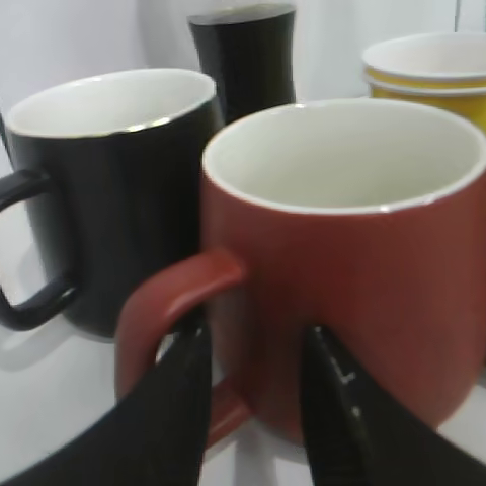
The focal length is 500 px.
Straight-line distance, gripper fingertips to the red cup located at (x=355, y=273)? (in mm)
Distance is 32 mm.
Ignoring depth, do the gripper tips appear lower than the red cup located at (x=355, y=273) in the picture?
Yes.
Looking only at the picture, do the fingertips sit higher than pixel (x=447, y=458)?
Yes.
